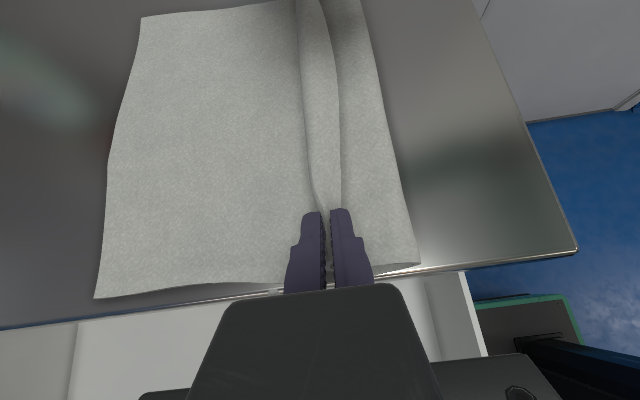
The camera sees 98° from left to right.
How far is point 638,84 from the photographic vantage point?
3.358 ft

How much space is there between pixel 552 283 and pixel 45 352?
1336 millimetres

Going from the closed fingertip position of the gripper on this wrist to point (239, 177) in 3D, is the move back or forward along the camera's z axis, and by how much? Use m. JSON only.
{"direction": "forward", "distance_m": 0.042}

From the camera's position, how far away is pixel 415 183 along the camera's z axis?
0.656 feet

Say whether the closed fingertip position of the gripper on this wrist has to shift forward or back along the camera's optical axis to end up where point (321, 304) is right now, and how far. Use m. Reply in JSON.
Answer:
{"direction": "back", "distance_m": 0.123}

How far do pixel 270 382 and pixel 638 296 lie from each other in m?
1.440

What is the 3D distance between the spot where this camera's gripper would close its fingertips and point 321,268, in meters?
0.056

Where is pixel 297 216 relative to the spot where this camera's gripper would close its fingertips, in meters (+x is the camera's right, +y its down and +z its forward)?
(-0.020, -0.002, 0.028)

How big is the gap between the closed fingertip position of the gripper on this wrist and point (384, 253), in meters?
0.040

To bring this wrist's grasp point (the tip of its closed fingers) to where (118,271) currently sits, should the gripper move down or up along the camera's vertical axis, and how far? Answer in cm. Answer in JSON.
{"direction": "down", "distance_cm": 3.6}

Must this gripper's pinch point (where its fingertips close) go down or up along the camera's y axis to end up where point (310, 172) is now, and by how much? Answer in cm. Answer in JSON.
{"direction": "up", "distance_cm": 3.2}

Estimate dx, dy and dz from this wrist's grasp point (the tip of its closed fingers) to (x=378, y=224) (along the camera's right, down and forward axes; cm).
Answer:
(3.3, 0.2, 1.1)

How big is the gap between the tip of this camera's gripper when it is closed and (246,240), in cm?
6.3

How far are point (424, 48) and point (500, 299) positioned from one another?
830mm

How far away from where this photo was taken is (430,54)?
235 millimetres

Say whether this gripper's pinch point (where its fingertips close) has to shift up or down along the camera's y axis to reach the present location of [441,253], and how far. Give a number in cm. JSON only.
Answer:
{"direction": "down", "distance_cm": 2.1}

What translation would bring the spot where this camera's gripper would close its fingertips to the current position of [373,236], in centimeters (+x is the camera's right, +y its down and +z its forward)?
(3.0, 0.9, 1.0)

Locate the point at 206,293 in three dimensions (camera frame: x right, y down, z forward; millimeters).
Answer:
(-77, 63, 189)

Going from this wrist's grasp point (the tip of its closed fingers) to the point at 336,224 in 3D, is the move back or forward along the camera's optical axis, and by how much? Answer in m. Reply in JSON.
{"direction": "back", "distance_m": 0.023}

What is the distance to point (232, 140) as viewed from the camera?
0.222 metres
